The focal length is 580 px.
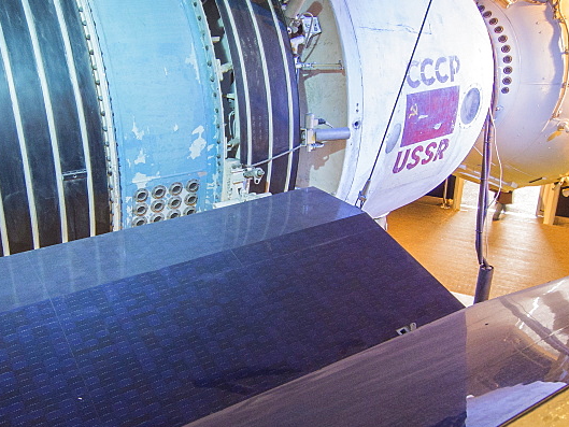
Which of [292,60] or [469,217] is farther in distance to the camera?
[469,217]

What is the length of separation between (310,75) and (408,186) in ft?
3.12

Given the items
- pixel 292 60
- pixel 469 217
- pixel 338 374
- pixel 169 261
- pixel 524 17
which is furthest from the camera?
pixel 469 217

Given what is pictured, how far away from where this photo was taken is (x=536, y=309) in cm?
140

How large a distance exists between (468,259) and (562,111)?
3081 millimetres

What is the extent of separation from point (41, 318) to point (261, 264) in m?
0.52

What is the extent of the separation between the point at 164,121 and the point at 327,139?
0.70m

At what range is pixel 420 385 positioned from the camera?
1.03 m

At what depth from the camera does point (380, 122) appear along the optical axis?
2.59 meters

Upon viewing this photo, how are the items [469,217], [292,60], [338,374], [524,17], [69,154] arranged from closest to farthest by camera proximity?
1. [338,374]
2. [69,154]
3. [292,60]
4. [524,17]
5. [469,217]

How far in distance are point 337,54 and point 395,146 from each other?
57 cm

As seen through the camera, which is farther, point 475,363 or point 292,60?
point 292,60

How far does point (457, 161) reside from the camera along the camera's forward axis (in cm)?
346

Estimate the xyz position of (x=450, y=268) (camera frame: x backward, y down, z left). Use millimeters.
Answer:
(-6746, 624, -1853)

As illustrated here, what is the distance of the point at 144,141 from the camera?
2.12 metres

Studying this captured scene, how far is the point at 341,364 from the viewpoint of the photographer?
117cm

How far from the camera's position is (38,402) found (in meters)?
0.99

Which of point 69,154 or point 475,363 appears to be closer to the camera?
point 475,363

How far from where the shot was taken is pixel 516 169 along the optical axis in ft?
15.3

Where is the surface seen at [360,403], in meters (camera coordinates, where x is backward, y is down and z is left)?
(-0.99, 0.32, -0.13)

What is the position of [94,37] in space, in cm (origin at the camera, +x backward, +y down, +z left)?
(-201, -62, 68)

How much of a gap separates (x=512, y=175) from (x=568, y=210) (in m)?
4.24

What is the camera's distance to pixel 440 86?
2.88m
